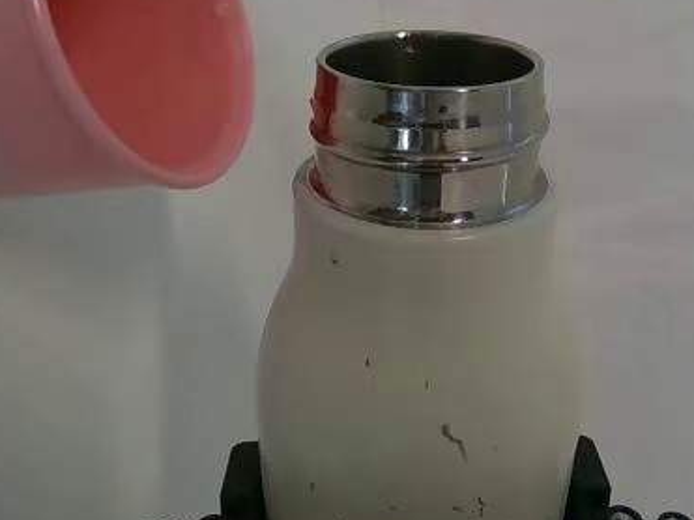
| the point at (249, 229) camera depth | 325 millimeters. |
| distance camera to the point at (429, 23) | 512 millimeters. |
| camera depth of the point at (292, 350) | 135 millimeters. |
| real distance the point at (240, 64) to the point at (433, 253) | 82 millimeters. |
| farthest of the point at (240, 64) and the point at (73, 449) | The point at (73, 449). |
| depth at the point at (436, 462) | 131 millimeters. |
